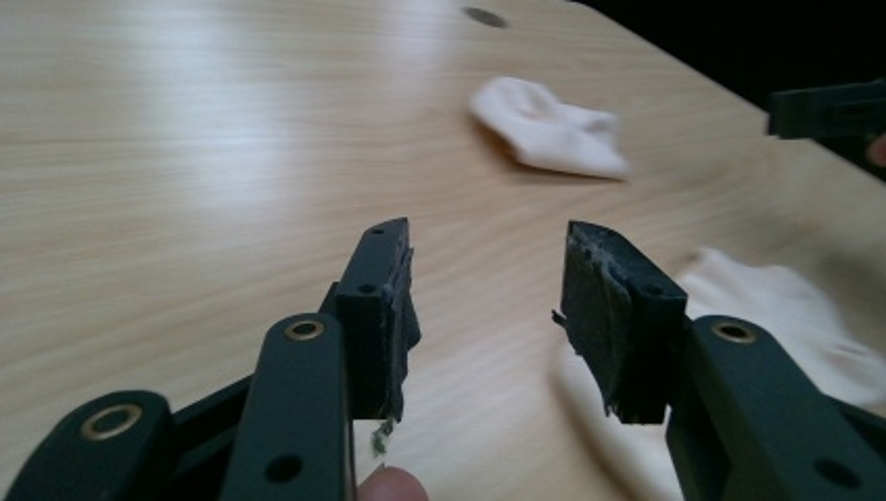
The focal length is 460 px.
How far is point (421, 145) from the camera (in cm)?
25.0
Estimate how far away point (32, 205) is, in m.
0.15
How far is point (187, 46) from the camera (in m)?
0.25
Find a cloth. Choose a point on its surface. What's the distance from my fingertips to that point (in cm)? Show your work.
Where the fingertips would meet: pixel (481, 280), depth ~ 11.4 cm
Cloth: pixel (558, 134), depth ~ 26.0 cm
Forward = object depth - fingertip depth = 26.0 - 11.4 = 14.6 cm
Right of the fingertips ~ 5.7 cm
Down from the fingertips ~ -7.4 cm
Straight-line distance = sqrt(forward**2 + right**2 + down**2) = sqrt(14.6**2 + 5.7**2 + (-7.4)**2) = 17.3 cm
